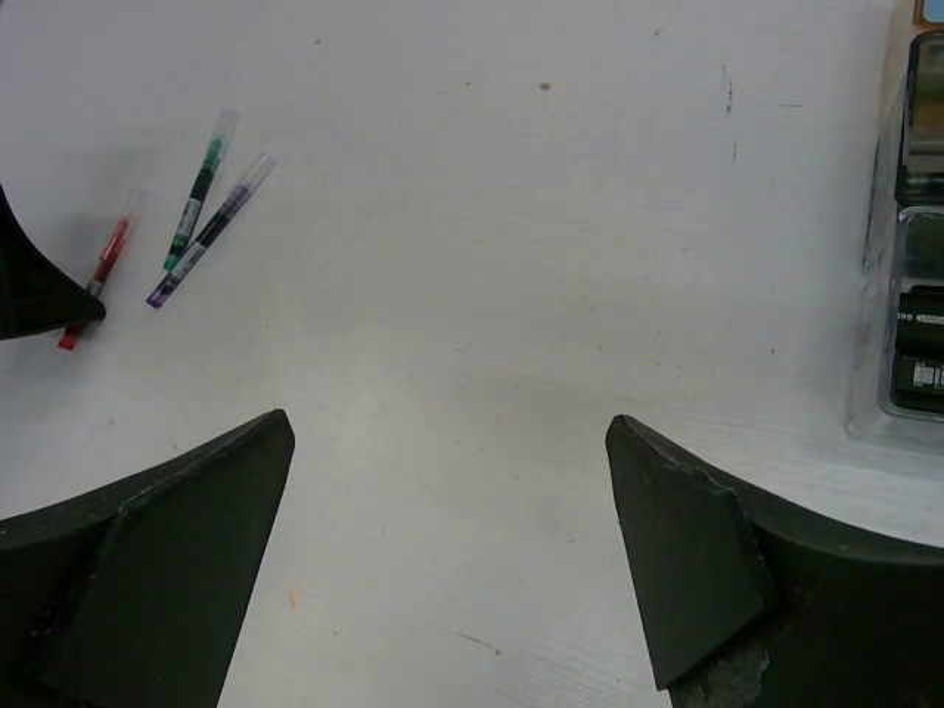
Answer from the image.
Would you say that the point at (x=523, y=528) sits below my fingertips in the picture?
Yes.
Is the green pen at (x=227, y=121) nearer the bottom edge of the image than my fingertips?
No.
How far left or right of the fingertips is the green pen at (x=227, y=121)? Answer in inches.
7.7 inches left, approximately.
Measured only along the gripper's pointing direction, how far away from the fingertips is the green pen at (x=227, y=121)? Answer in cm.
Approx. 36.4 centimeters.
